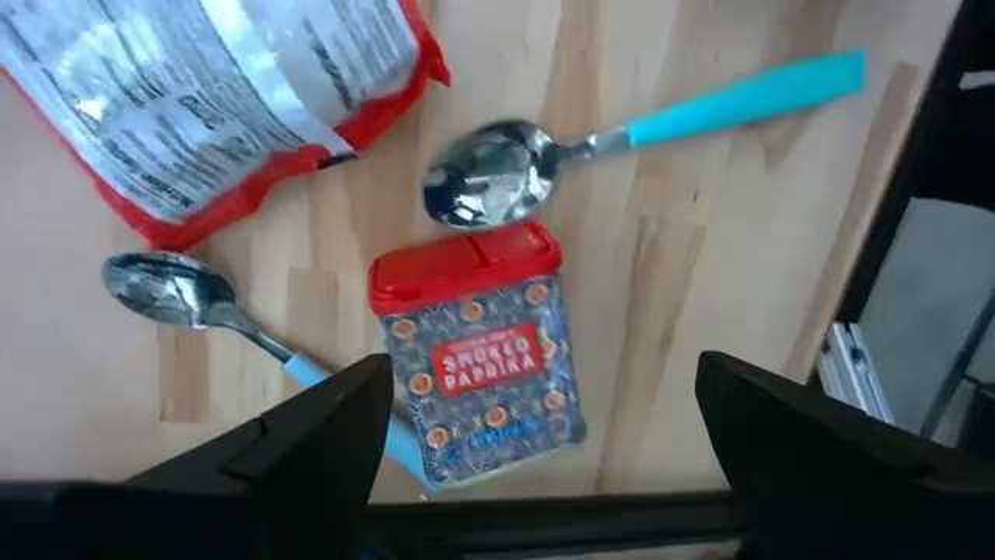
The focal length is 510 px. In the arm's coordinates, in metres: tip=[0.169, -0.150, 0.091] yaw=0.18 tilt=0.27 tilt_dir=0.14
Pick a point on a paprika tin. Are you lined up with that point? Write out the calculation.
Paprika tin: pixel (481, 357)
Where the gripper would land: (486, 285)
Error right in the picture ≈ -0.003 m
Error up in the picture ≈ -0.025 m
Picture right, in the arm's axes = (cos(yaw), sin(yaw)) = (cos(0.18), sin(0.18)) = (0.984, 0.179)
Picture up, in the arm's axes = (-sin(yaw), cos(yaw)) = (-0.179, 0.984)
Move = error right × picture right + error up × picture up = -0.003 × (0.984, 0.179) + (-0.025) × (-0.179, 0.984) = (0.002, -0.025) m
New position = tip + move = (0.169, -0.150) + (0.002, -0.025) = (0.171, -0.175) m
Length of the move = √(0.002² + (-0.025)²) = 0.025 m
Lined up (within 0.02 m)? 0.025 ≥ 0.02, so no
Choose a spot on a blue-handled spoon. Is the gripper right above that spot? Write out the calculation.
Blue-handled spoon: pixel (622, 133)
Where the gripper would land: (486, 285)
Error right in the picture ≈ 0.065 m
Error up in the picture ≈ 0.043 m
Picture right, in the arm's axes = (cos(yaw), sin(yaw)) = (cos(0.18), sin(0.18)) = (0.984, 0.179)
Picture up, in the arm's axes = (-sin(yaw), cos(yaw)) = (-0.179, 0.984)
Move = error right × picture right + error up × picture up = 0.065 × (0.984, 0.179) + 0.043 × (-0.179, 0.984) = (0.056, 0.054) m
New position = tip + move = (0.169, -0.150) + (0.056, 0.054) = (0.225, -0.096) m
Length of the move = √(0.056² + 0.054²) = 0.078 m
Lined up (within 0.02 m)? 0.078 ≥ 0.02, so no
